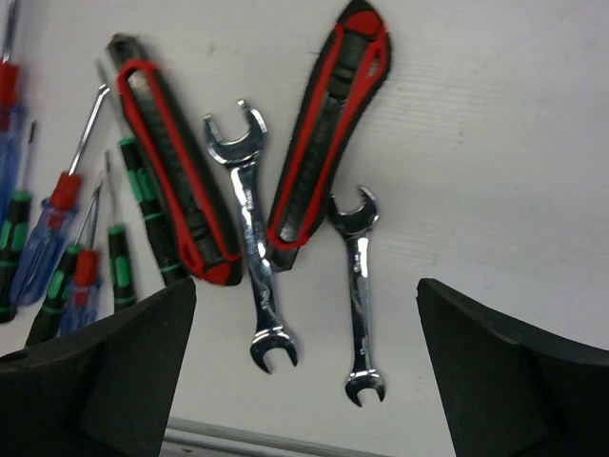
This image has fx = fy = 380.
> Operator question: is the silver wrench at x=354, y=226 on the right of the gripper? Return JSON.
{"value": true}
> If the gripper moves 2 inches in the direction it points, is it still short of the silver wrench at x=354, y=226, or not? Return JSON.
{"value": true}
